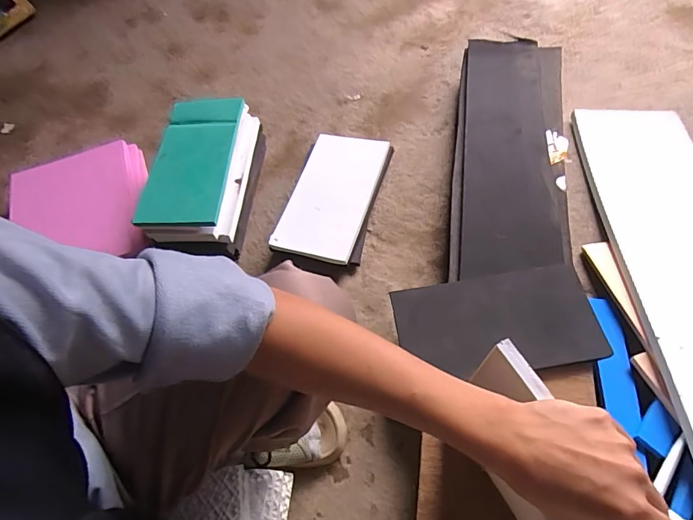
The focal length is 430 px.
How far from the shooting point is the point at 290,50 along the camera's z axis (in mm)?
1070

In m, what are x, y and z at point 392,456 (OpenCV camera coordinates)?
(0.066, 0.283, 0.613)

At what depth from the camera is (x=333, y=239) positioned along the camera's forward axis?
0.747 meters

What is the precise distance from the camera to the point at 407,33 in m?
1.079

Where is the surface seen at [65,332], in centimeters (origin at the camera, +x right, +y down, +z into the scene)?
(-13.5, 3.5, 21.0)

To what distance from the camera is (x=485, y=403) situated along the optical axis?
28.4 cm

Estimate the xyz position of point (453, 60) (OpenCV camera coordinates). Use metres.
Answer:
(0.257, -0.481, 1.015)

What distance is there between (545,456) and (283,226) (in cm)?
60.7

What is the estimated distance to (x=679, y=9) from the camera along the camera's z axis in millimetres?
1024

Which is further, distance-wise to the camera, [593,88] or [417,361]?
[593,88]

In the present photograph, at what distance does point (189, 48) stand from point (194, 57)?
0.135 feet

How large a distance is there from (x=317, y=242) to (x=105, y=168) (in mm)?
504

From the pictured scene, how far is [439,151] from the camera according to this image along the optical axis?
864 mm

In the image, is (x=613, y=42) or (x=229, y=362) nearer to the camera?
(x=229, y=362)

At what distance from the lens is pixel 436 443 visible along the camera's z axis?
0.559m

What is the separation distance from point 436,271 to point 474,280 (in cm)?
10.0

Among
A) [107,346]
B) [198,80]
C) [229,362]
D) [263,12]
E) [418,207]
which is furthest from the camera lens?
[263,12]

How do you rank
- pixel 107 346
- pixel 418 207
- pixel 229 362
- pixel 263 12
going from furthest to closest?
1. pixel 263 12
2. pixel 418 207
3. pixel 229 362
4. pixel 107 346

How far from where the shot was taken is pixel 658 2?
41.20 inches

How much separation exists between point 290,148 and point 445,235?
38.9cm

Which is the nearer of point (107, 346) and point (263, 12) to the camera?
point (107, 346)

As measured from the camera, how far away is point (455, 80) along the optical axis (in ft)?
3.177

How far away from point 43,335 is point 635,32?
1.300m
